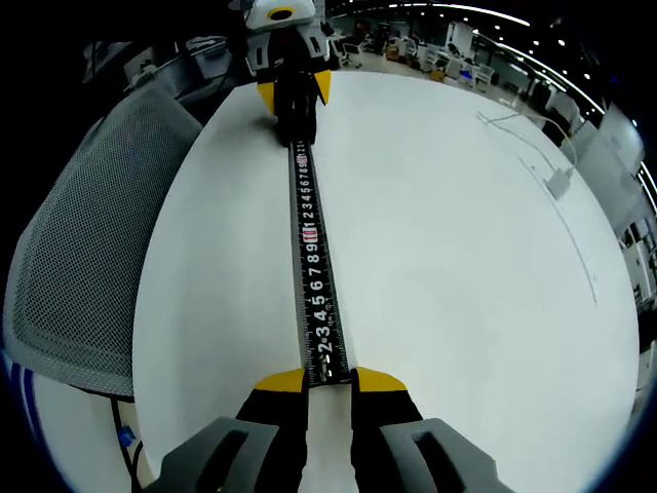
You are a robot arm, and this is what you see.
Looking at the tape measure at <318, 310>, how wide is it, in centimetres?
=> 2.6 centimetres.
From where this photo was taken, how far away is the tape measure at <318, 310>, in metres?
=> 0.137 metres.
